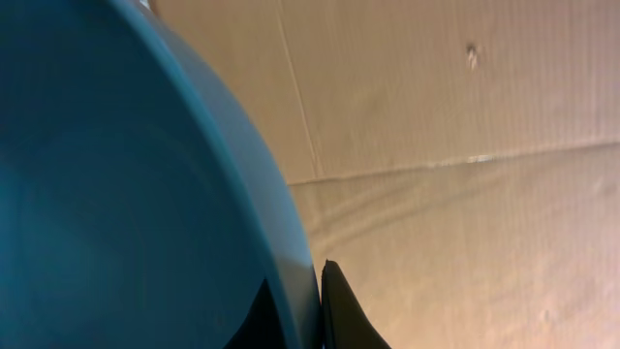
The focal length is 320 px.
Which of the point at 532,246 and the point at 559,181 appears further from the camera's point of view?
the point at 532,246

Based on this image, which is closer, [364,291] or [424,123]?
[424,123]

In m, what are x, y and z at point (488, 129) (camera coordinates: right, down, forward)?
(0.194, -0.046, 0.333)

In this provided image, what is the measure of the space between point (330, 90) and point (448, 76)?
0.424 ft

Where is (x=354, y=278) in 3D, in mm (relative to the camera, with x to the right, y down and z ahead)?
(68, 152, 450)

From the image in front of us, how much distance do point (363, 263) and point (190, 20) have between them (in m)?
0.401

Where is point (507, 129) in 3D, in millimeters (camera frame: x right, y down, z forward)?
(210, -46, 327)

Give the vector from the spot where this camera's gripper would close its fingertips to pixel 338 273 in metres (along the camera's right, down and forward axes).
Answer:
(0.009, -0.006, -0.006)

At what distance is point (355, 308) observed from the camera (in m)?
0.070

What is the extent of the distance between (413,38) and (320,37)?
103mm

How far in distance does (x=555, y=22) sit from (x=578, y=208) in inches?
7.47

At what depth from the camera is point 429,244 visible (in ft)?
1.297

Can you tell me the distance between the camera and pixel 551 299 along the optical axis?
36.5 cm

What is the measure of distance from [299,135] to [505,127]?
0.232 metres

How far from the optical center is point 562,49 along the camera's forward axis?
0.291 meters

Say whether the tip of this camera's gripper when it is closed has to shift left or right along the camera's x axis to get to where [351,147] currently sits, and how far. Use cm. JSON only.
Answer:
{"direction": "right", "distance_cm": 5.5}

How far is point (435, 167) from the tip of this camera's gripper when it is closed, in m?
0.311

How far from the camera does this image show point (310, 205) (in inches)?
17.19

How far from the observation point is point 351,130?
384mm

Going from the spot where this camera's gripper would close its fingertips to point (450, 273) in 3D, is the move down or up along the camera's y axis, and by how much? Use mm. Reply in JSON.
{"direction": "down", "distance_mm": 93}

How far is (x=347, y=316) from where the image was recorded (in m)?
0.066

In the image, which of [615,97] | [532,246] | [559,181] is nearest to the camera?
[615,97]

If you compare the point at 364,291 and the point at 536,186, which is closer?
the point at 536,186

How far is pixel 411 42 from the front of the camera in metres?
0.332

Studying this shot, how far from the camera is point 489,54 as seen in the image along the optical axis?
312 millimetres

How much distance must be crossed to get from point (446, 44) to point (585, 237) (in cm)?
25.5

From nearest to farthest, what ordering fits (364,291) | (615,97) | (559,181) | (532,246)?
1. (615,97)
2. (559,181)
3. (532,246)
4. (364,291)
